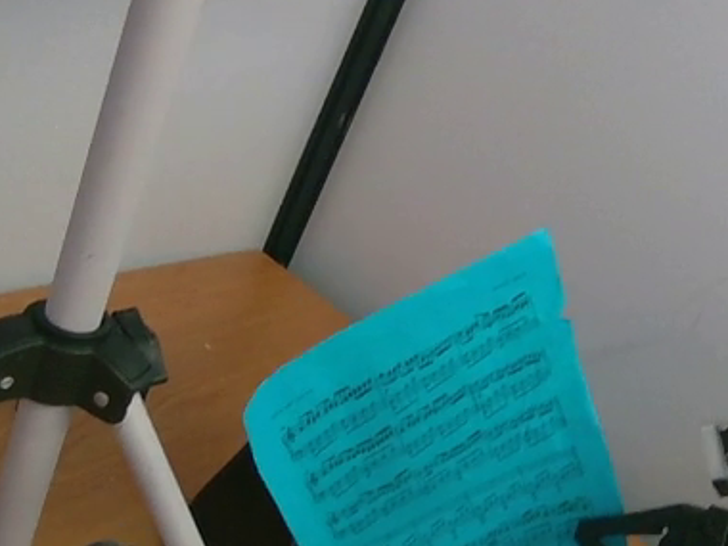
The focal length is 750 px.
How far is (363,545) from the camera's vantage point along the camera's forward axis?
0.45 metres

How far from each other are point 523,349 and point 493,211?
0.43 metres

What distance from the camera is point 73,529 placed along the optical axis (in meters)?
0.51

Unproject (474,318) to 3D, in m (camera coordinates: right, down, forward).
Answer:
(0.063, 0.026, 0.419)

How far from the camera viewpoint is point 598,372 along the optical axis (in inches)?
31.11

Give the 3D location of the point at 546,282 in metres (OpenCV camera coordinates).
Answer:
(0.104, 0.005, 0.417)

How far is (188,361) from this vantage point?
2.349 ft

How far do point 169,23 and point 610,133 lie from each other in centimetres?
61.2

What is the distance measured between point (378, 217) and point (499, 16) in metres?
0.27

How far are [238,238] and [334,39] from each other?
261mm

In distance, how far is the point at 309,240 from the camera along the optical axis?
99.0 centimetres

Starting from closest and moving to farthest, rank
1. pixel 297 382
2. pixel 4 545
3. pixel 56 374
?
1. pixel 56 374
2. pixel 4 545
3. pixel 297 382

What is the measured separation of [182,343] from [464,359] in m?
0.38

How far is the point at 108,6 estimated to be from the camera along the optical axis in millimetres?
626

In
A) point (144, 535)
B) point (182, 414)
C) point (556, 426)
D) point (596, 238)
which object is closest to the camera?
point (556, 426)

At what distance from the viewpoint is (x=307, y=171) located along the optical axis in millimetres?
949

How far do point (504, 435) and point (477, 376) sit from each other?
4.4cm

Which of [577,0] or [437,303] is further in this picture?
[577,0]

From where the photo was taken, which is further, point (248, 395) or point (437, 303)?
point (248, 395)

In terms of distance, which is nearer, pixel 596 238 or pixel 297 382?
pixel 297 382

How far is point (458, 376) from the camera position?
1.410 ft

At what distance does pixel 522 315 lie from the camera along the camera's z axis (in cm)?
42.2

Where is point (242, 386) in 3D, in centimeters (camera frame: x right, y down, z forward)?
(-11.2, 10.7, 71.5)
